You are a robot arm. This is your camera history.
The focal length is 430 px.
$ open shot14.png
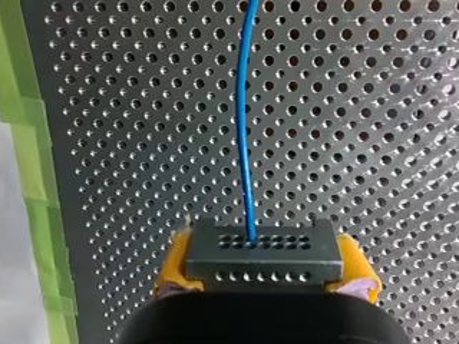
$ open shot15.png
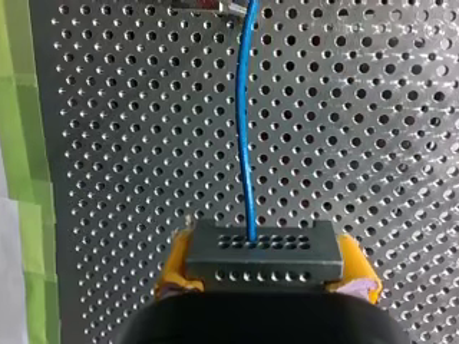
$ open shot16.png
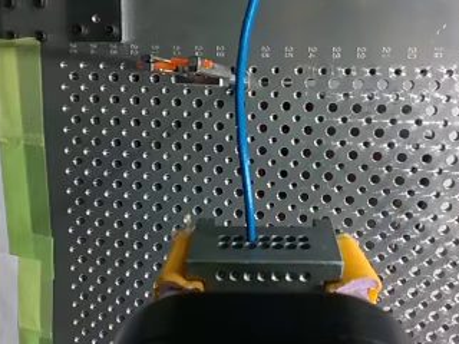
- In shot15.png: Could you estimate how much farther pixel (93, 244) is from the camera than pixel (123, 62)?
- 0.060 meters behind.
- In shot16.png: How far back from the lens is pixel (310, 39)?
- About 0.362 meters.
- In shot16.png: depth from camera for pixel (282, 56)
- Maybe 0.369 meters.
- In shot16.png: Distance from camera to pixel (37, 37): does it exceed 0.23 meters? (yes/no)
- Yes
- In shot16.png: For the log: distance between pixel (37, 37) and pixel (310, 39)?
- roughly 0.252 meters
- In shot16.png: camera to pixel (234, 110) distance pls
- 0.385 meters from the camera.
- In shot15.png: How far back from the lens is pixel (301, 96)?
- 0.363 meters from the camera.
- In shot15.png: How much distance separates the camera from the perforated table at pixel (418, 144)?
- It's 0.350 meters away.
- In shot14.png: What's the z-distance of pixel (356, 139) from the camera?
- The camera is 0.357 meters from pixel (356, 139).
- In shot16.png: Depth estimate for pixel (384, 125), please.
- I'd say 0.357 meters.
